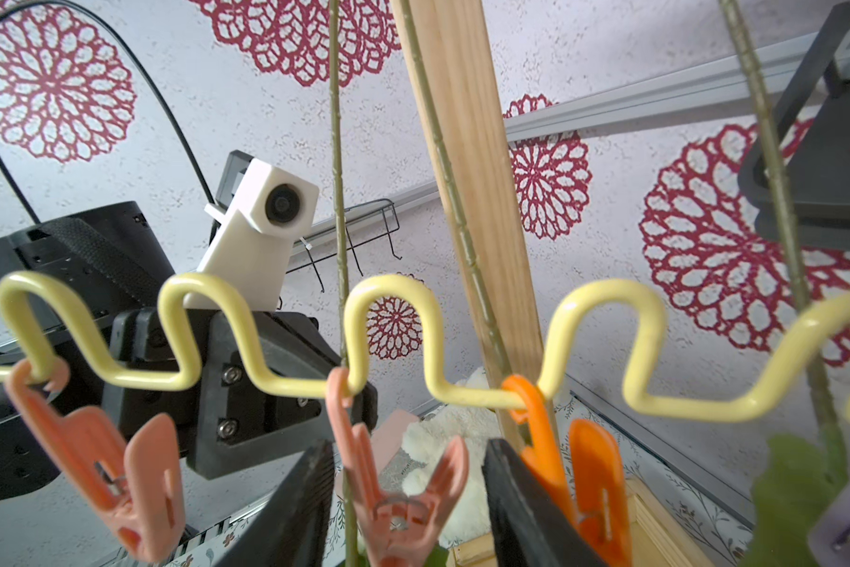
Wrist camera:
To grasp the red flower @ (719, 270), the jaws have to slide right.
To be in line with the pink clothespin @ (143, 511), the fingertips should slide 8 cm to the left.
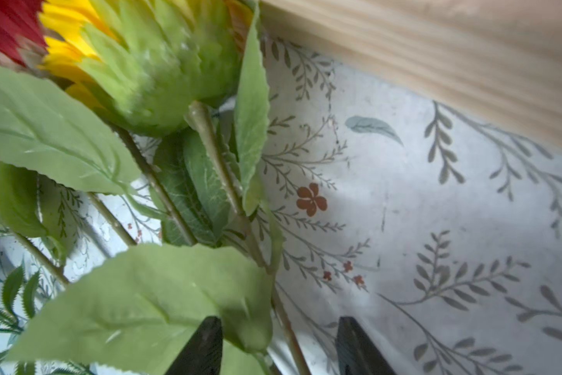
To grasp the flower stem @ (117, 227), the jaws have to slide left.
